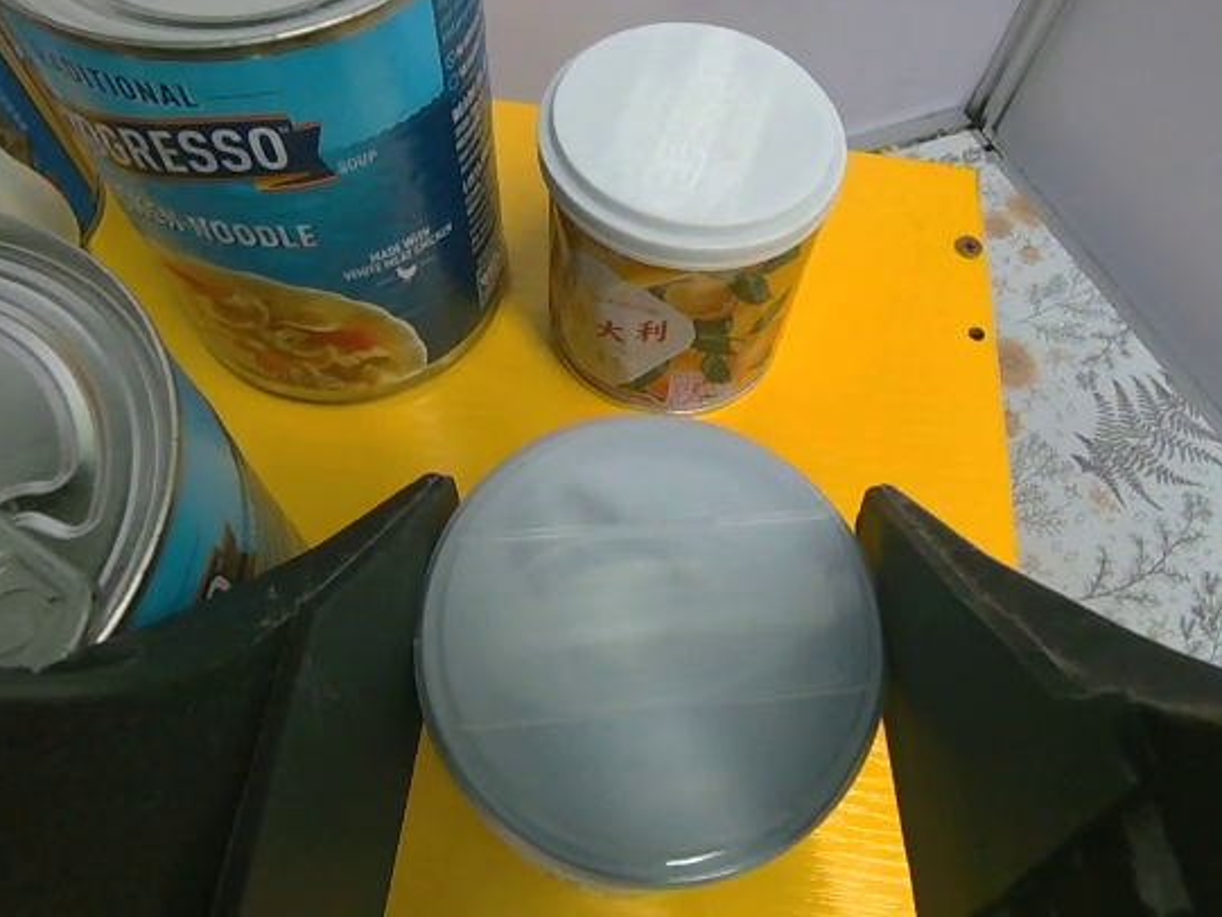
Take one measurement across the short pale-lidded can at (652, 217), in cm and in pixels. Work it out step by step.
True size ~ 5.7 cm
Edge pixels: (552, 217), (825, 217)
Size in the image = 825 - 552 = 273 px
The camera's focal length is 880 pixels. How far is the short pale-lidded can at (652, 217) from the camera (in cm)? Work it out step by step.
Depth = focal length * true size / size in the image = 880 * 5.7 / 273 = 18.4 cm
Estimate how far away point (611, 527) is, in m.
0.131
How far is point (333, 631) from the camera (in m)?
0.089
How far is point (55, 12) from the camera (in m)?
0.135
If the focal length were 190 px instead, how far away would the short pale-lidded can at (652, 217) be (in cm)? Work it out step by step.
Depth = focal length * true size / size in the image = 190 * 5.7 / 273 = 4.0 cm
